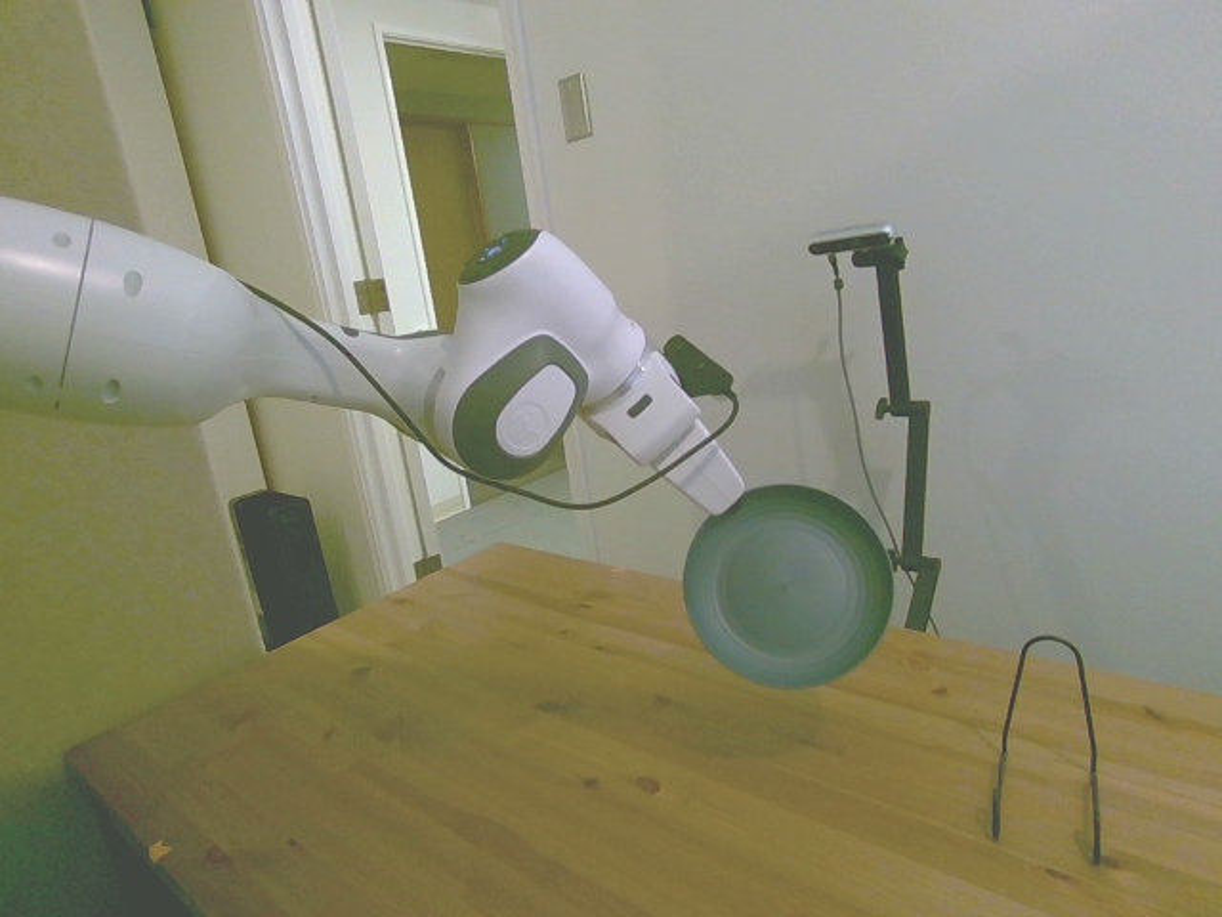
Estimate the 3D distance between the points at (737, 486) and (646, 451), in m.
0.09
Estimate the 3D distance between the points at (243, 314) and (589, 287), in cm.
23.0
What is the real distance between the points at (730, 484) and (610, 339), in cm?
14.8
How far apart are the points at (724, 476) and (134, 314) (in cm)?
39.9
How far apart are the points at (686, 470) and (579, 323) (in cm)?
13.8
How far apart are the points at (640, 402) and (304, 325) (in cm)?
25.3
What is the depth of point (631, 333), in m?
0.58
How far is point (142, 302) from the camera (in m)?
0.38
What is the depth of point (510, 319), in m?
0.52
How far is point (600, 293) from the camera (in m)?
0.55
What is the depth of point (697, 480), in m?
0.58
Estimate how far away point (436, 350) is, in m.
0.58
